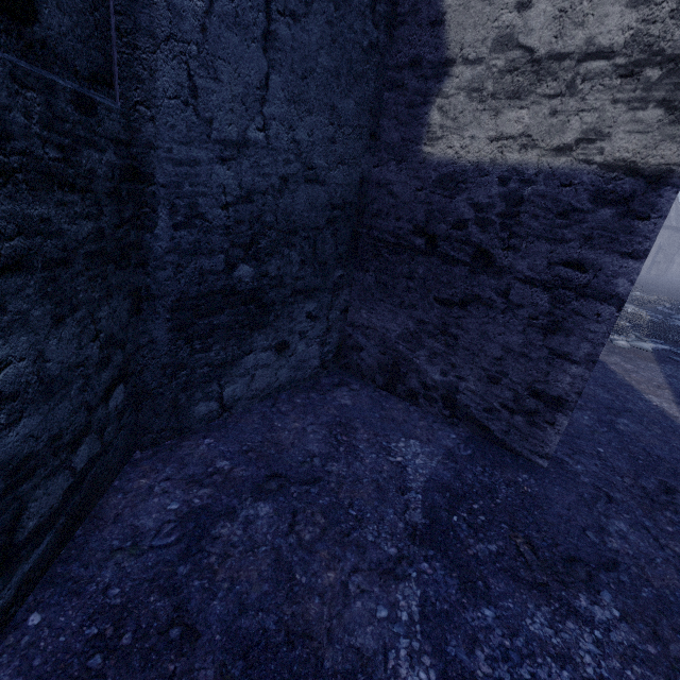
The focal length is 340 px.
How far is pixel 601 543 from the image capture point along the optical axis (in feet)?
8.16

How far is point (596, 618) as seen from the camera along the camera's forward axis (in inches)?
77.6

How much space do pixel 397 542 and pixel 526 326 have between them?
2.10m

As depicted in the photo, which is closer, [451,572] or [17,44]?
[17,44]

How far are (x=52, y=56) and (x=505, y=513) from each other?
3673mm

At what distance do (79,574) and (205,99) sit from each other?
2762mm

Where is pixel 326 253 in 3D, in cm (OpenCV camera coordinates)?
(-14, -89, 349)

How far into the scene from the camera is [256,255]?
2805 mm

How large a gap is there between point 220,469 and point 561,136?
3642 mm

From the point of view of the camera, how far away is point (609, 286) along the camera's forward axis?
8.66 feet

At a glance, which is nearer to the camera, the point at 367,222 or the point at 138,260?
the point at 138,260

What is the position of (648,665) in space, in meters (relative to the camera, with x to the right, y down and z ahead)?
(1.62, 1.71, 1.79)

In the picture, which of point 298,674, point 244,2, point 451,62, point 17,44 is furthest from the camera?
point 451,62

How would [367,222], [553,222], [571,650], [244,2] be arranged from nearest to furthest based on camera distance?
1. [571,650]
2. [244,2]
3. [553,222]
4. [367,222]

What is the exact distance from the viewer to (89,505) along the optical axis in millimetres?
2045

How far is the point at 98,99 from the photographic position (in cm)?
158

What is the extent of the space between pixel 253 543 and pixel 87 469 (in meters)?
1.05

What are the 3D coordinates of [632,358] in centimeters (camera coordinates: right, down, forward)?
(622, 39, 722)

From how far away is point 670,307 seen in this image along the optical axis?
15539 millimetres

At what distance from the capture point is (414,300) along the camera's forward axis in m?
3.62

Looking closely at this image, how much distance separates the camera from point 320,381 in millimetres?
4059

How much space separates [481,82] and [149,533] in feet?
13.5

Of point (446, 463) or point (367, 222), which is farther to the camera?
point (367, 222)
